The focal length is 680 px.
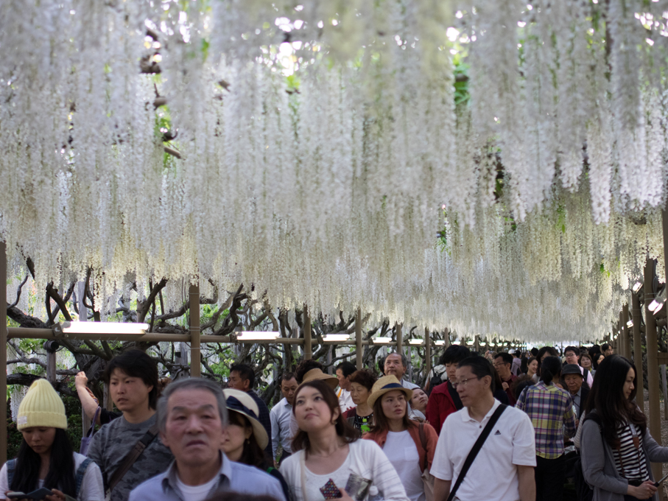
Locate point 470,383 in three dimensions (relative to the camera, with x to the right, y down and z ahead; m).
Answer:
(0.72, 0.70, 3.57)

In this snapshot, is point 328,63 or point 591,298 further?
point 591,298

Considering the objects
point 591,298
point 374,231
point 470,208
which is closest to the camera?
point 470,208

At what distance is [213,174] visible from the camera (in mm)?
4802

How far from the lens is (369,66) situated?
2517 millimetres

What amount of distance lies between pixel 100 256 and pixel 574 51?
5.88 metres

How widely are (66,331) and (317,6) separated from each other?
155 inches

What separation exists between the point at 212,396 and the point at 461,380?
1.83 meters

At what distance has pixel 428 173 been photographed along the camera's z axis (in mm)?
3538

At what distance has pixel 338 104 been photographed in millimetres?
3223

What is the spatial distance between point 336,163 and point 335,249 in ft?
10.7

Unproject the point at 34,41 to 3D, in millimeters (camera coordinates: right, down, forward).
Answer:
(-1031, -720, 2358)

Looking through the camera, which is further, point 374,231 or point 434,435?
point 374,231

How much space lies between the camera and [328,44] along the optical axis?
2.35 m

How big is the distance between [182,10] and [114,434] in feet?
6.06

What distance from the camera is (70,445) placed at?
9.61 ft

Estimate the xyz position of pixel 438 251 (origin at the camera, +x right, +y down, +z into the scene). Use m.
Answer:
(1.67, 0.02, 10.76)

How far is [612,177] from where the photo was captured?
548cm

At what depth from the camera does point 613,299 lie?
15.3 meters

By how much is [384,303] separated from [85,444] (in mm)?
10628

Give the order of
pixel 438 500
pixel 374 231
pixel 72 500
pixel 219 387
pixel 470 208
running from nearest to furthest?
pixel 219 387
pixel 72 500
pixel 438 500
pixel 470 208
pixel 374 231

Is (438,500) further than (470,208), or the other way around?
(470,208)

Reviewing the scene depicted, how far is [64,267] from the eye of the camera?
7.48 metres
